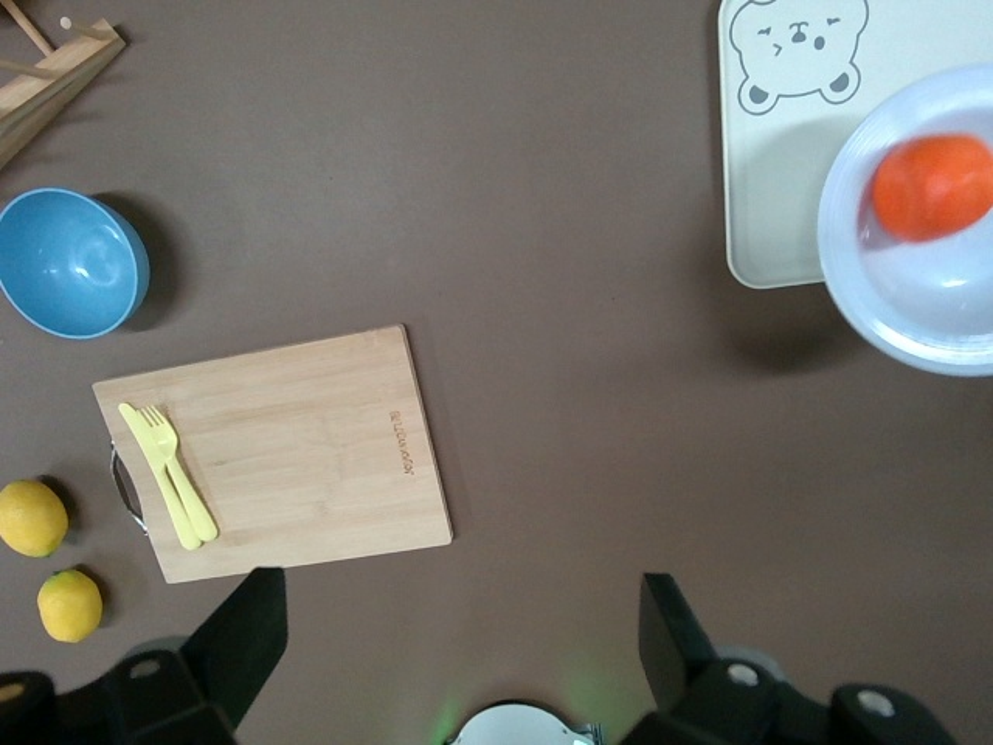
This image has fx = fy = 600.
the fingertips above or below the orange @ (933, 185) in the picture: below
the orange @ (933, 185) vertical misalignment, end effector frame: up 17.3 cm
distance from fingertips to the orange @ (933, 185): 43.8 cm
